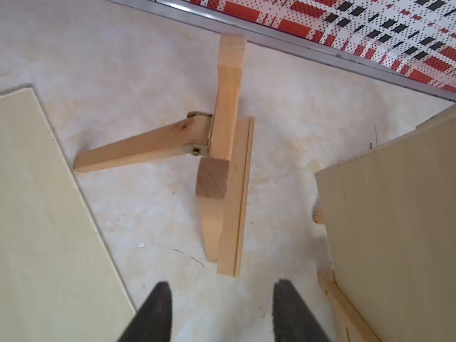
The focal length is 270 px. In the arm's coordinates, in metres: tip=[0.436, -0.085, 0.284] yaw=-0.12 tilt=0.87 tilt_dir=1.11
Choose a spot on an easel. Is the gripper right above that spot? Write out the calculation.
Easel: at (215, 137)
Spot straight below the gripper: (140, 258)
Gap right in the image ≈ 0.013 m
Gap up in the image ≈ 0.072 m
Image right, in the arm's axes = (cos(yaw), sin(yaw)) = (cos(-0.12), sin(-0.12)) = (0.993, -0.120)
Image up, in the arm's axes = (-sin(yaw), cos(yaw)) = (0.120, 0.993)
Move = gap right · image right + gap up · image up = 0.013 · (0.993, -0.120) + 0.072 · (0.120, 0.993) = (0.022, 0.070) m
New position = tip + move = (0.436, -0.085) + (0.022, 0.070) = (0.458, -0.015) m
Distance to move = √(0.022² + 0.070²) = 0.073 m
Lined up (within 0.02 m)? 0.073 ≥ 0.02, so no
